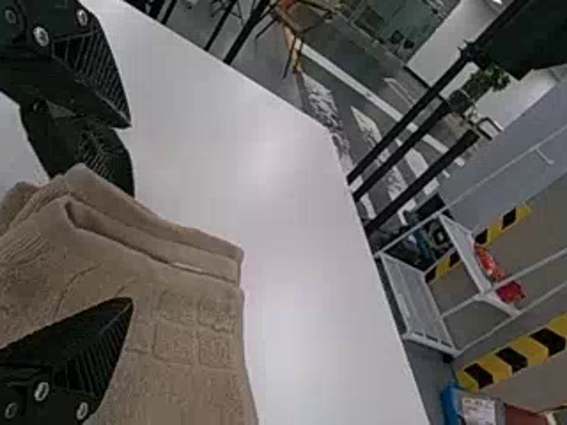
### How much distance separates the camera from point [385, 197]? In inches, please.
Approximately 124.5 in

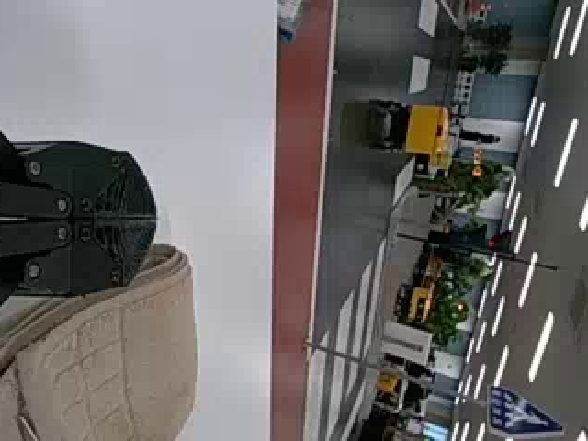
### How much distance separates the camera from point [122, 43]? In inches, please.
Approximately 11.0 in

